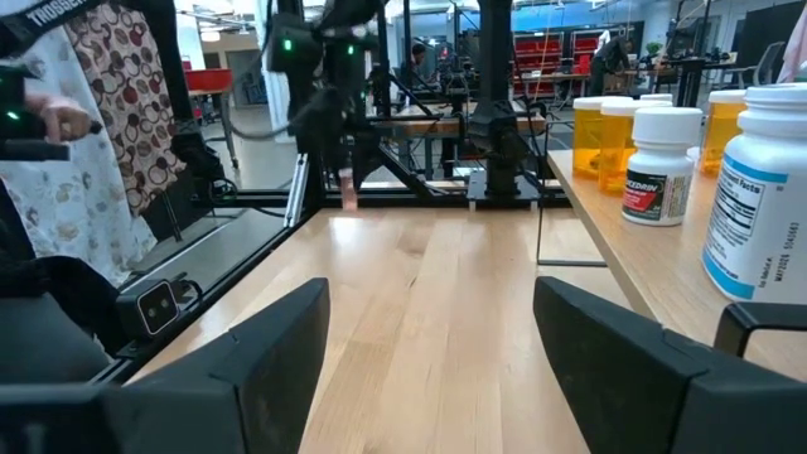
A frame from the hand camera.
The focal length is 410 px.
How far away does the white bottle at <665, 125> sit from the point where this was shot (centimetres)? Looks like 22.8 centimetres.
